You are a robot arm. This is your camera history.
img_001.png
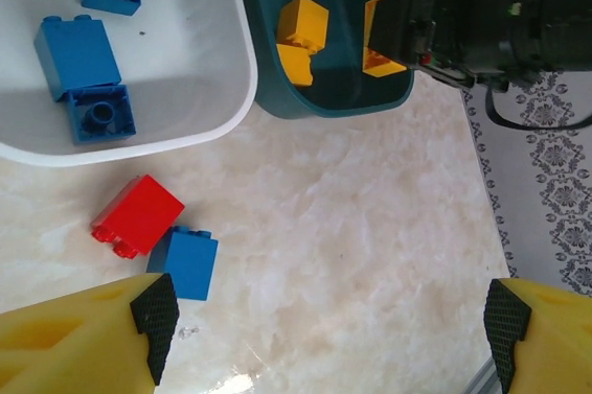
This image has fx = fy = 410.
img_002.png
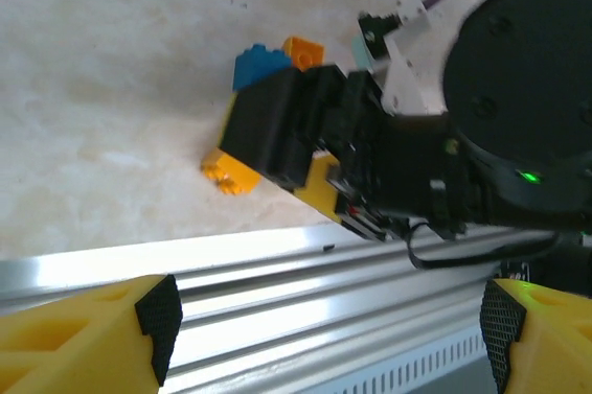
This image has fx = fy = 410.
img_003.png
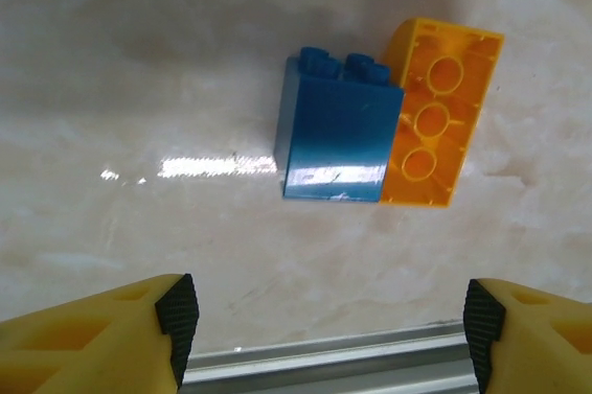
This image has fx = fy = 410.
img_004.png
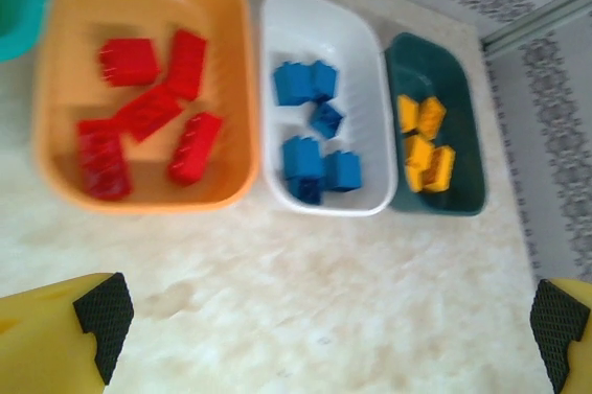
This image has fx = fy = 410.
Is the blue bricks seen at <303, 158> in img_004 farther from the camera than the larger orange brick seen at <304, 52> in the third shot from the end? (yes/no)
yes
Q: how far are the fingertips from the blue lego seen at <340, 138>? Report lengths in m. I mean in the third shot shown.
0.047 meters
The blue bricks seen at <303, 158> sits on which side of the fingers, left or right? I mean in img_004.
left
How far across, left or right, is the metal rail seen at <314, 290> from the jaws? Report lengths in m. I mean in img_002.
left by 0.014 meters
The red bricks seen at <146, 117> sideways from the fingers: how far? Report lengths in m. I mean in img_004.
left by 0.160 meters
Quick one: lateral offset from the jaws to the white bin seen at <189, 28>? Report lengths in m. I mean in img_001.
left by 0.107 meters
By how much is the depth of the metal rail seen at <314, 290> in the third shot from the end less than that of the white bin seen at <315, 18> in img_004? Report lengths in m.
0.143 meters
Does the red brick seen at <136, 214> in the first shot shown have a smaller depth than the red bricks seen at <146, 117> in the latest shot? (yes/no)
yes
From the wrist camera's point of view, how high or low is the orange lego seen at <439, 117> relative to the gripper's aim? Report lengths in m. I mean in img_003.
up by 0.019 meters
